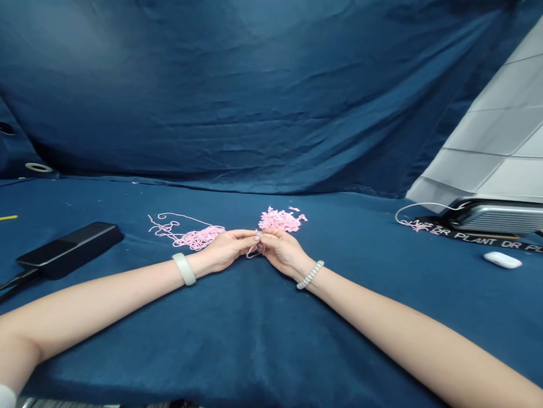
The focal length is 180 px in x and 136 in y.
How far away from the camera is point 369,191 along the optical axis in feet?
2.502

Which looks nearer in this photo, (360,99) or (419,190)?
(360,99)

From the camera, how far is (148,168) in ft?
2.148

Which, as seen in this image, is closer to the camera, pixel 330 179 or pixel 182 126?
pixel 182 126

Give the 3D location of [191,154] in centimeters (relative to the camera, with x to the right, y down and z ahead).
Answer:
(-29.0, -23.6, 61.6)

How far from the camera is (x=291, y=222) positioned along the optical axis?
1.552 feet

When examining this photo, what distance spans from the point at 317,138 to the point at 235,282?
59.4 cm

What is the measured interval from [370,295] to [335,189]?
559 millimetres

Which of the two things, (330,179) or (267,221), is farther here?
(330,179)

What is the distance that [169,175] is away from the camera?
0.737 m

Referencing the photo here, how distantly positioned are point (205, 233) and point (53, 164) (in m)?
0.809

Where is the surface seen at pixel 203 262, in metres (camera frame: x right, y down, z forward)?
(-0.108, 0.123, 0.275)

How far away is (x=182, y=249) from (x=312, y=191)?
0.526 metres

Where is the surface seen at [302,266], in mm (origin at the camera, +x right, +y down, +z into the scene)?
(49, 131, 289)

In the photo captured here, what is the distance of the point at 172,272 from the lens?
246 millimetres

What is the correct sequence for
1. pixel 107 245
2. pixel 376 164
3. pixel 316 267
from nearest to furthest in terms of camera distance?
pixel 316 267
pixel 107 245
pixel 376 164

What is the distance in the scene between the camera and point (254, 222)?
475mm

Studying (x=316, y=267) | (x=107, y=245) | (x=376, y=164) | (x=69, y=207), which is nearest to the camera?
(x=316, y=267)

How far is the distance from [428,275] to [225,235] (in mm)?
384

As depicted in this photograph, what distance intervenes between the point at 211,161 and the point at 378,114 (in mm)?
562

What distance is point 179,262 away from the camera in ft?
0.864

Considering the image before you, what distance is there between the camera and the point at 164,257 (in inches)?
12.97

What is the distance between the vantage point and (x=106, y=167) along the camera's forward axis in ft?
2.099
